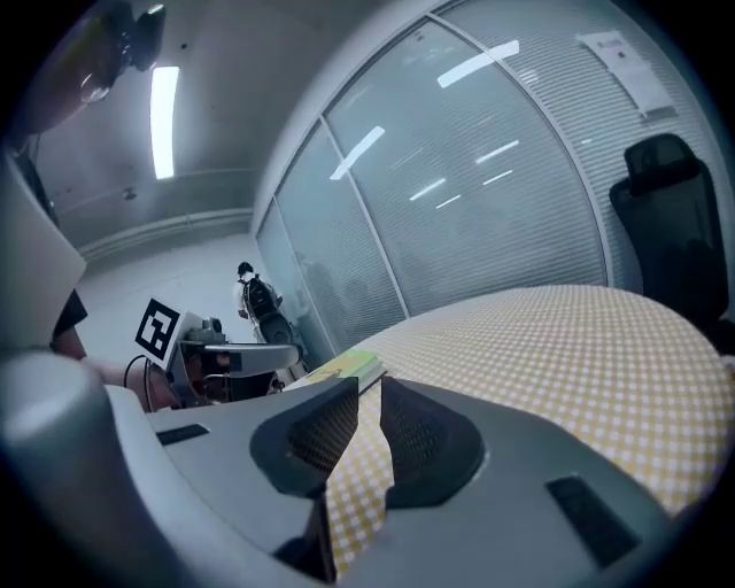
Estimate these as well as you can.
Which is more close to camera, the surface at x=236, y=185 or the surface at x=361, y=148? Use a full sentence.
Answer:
Of the surface at x=236, y=185 and the surface at x=361, y=148, nearest the camera position is the surface at x=361, y=148.
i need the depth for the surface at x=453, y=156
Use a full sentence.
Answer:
The depth of the surface at x=453, y=156 is 65.3cm.
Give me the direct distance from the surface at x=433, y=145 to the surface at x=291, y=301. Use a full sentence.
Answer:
The surface at x=433, y=145 and the surface at x=291, y=301 are 226.0cm apart.
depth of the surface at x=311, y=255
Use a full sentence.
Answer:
Relative to the camera, the surface at x=311, y=255 sits at a depth of 160.1cm.
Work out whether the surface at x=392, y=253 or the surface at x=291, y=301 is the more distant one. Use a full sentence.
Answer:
Between the surface at x=392, y=253 and the surface at x=291, y=301, the object deeper in the scene is the surface at x=291, y=301.
